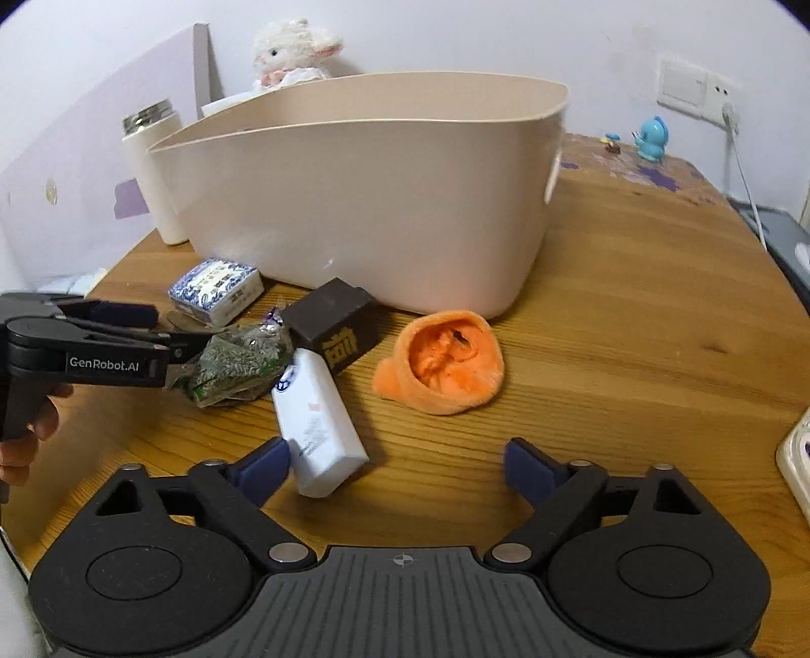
1. Is a leftward move in the image the correct choice for getting from the blue figurine to the orange cloth pouch?
yes
2. Would the blue figurine be right of centre in a horizontally flipped copy of this image?
no
3. Flicking between left and right images of a stereo camera here, which would appear to jump more: the orange cloth pouch or the blue figurine?
the orange cloth pouch
4. Sliding a ruler held flat across the picture from its bottom edge upward, which of the blue figurine or the orange cloth pouch does the ruler reach first?
the orange cloth pouch
